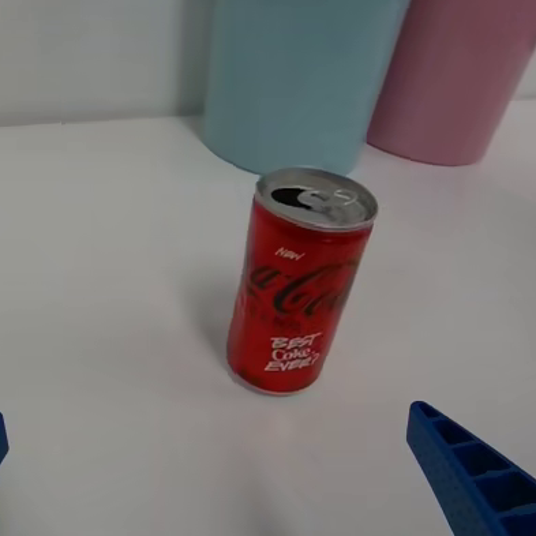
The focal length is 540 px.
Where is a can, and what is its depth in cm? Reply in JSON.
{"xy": [303, 246], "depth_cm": 21.4}
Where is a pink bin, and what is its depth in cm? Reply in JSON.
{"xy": [473, 15], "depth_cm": 43.6}
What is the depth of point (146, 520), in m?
0.207
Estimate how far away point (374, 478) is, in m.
0.232
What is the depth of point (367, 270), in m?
0.363
